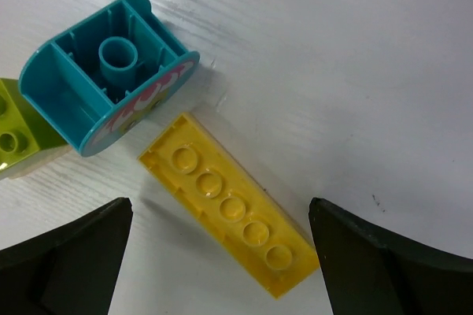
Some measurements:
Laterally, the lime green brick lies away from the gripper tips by 7.8 centimeters to the left.
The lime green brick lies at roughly 11.4 centimeters from the camera.
